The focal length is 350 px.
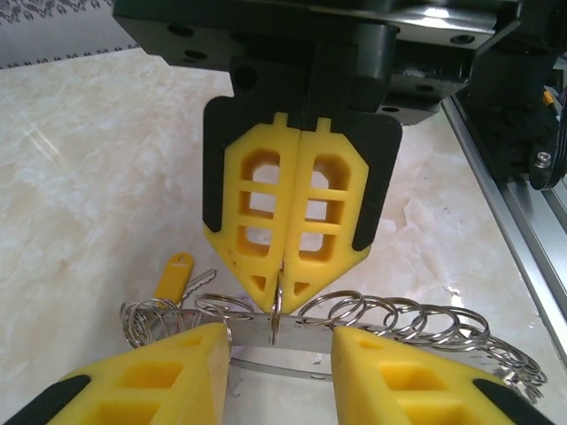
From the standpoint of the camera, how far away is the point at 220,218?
0.343ft

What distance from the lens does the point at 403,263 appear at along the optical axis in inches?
10.06

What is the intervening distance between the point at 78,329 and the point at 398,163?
298 millimetres

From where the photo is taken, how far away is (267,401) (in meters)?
0.214

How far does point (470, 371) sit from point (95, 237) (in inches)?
12.68

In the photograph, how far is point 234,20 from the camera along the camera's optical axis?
0.085 metres

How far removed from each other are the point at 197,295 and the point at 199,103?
0.251m

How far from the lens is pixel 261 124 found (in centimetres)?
9.5

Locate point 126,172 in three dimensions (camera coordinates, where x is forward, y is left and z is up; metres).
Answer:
(0.364, 0.159, 0.045)

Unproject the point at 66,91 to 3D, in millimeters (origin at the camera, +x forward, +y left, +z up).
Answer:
(488, 299, 175)

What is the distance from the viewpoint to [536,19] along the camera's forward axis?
9.35 inches

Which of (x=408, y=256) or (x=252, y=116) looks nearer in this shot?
(x=252, y=116)

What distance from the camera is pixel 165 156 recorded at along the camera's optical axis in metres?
0.370

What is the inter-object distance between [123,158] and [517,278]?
376 mm

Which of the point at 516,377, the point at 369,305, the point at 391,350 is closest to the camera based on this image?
the point at 391,350

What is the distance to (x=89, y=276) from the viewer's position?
291 mm

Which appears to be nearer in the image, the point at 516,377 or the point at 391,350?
the point at 391,350
